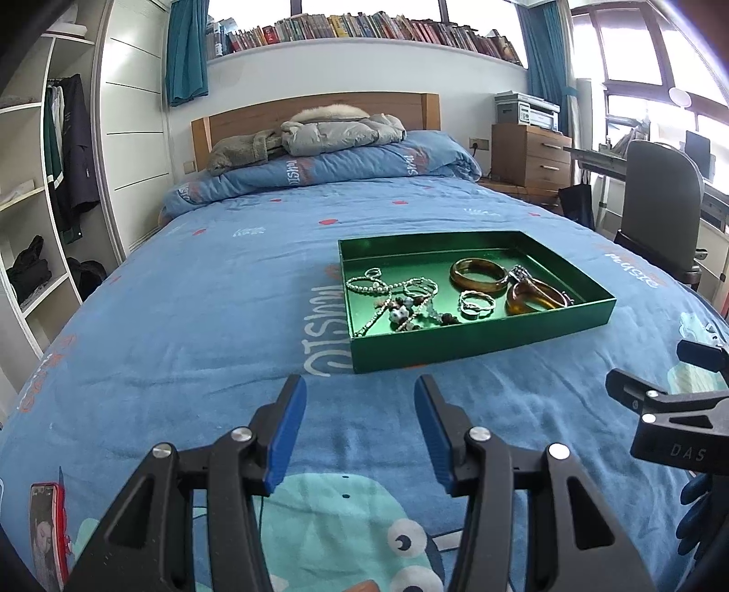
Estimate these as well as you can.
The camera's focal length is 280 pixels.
Looking at the point at column 279, row 202 and the point at column 150, row 245, the camera sits closer to the point at column 150, row 245.
distance from the point at column 361, row 83 to the point at column 346, row 264 is roughly 163.3 cm
Weighing the point at column 485, row 160 against the point at column 208, row 398 for camera distance, the nearer is the point at column 208, row 398.
The segment joining the point at column 279, row 202 and the point at column 242, row 355 has a length of 75.3 cm.
